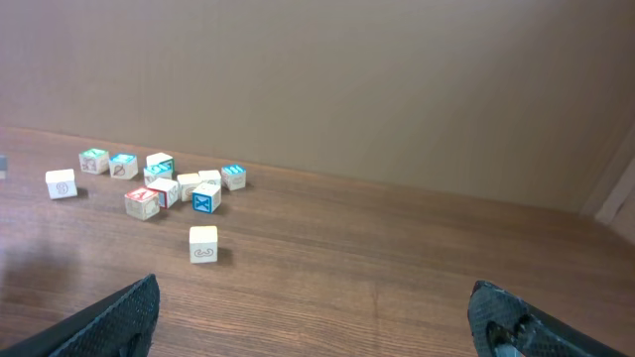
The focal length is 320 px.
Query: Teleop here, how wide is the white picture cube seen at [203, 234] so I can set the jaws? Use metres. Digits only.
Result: 0.029
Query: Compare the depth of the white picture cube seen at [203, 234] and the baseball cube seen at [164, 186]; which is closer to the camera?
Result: white picture cube
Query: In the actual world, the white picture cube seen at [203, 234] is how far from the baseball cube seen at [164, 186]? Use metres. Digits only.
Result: 0.130
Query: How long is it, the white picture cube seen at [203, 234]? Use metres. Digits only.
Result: 0.040
